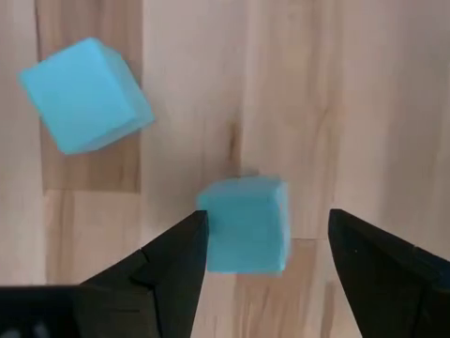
Operator: Determine if the teal cube near x=243, y=225 is positioned left of the end effector. Yes or no?
Robot: yes
